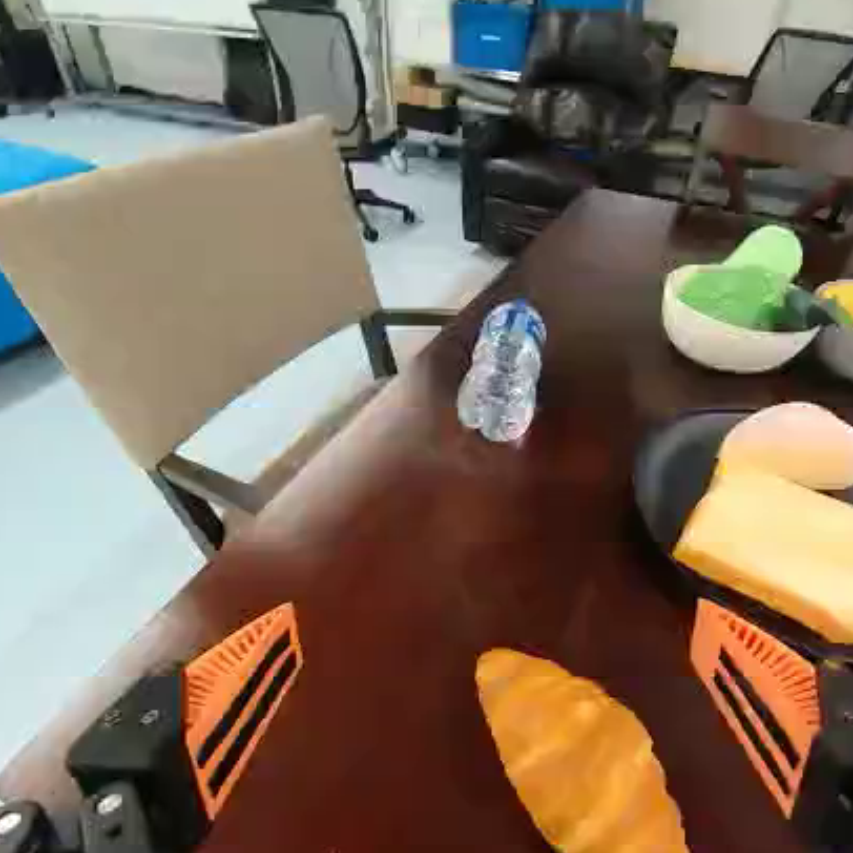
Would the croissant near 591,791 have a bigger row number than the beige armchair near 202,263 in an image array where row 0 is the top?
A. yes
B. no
A. yes
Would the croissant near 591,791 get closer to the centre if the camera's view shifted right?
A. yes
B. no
A. yes
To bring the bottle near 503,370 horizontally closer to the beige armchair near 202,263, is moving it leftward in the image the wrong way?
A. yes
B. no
B. no
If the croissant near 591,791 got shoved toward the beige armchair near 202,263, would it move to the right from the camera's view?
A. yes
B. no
B. no
